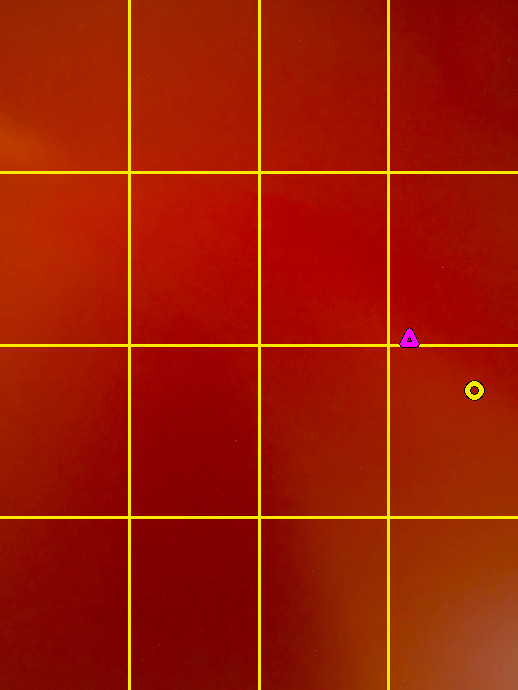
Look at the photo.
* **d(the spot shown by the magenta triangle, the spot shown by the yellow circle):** 6 mm
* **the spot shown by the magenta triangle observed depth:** 26 mm
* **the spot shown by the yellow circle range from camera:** 24 mm
